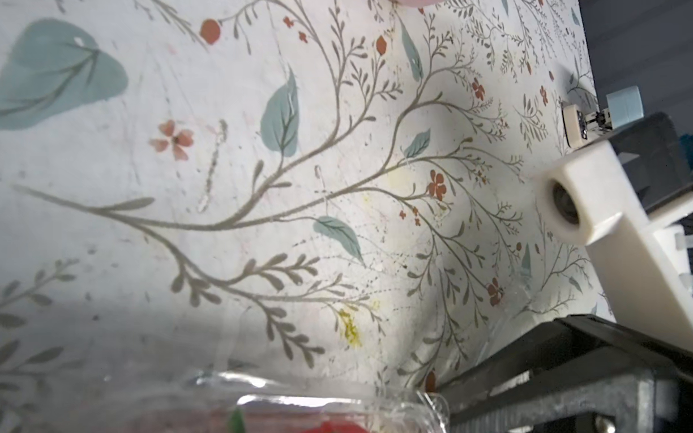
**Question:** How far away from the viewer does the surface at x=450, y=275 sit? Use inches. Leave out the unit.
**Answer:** 7.5

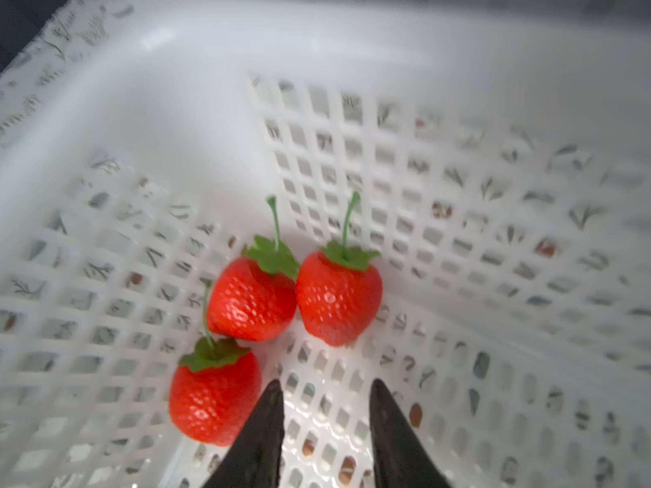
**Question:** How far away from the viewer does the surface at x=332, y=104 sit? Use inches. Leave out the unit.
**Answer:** 2.9

